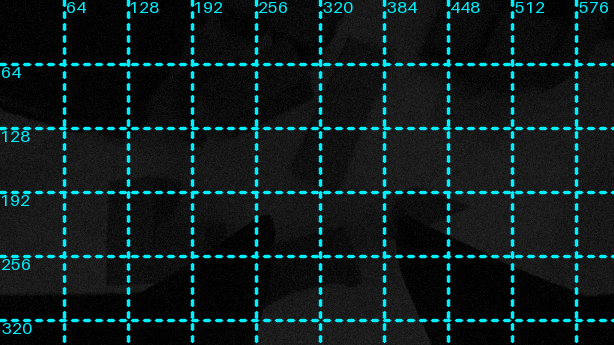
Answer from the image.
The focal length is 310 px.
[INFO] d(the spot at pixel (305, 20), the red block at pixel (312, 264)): 137 mm
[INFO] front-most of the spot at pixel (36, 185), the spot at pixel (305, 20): The spot at pixel (305, 20)
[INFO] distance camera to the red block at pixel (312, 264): 166 mm
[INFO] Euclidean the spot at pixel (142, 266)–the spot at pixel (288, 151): 105 mm
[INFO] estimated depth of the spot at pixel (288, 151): 198 mm
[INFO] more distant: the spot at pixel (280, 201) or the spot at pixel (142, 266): The spot at pixel (280, 201)
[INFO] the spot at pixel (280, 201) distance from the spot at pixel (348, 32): 119 mm
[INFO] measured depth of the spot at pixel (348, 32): 204 mm
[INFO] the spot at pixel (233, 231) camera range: 195 mm
